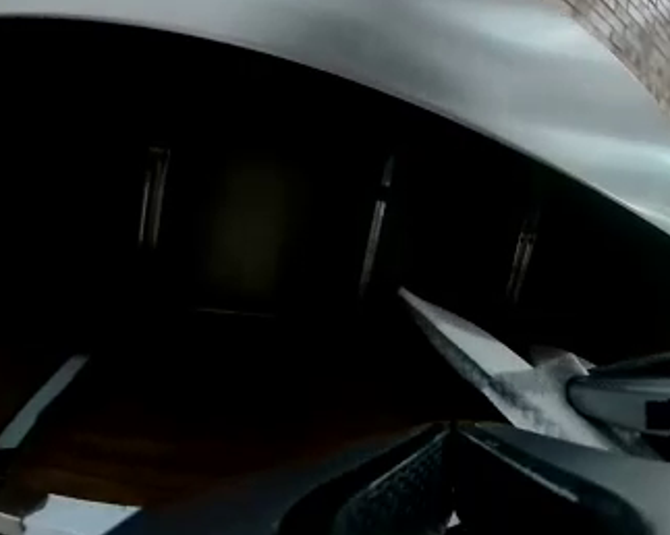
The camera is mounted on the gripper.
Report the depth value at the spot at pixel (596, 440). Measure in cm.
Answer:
14.3 centimetres
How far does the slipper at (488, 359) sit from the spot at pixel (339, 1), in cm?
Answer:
23.6 centimetres
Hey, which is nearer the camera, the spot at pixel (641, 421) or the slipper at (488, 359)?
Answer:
The spot at pixel (641, 421)
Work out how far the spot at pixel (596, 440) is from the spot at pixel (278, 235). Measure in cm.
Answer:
49.6 centimetres
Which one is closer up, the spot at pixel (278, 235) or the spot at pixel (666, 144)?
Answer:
The spot at pixel (666, 144)
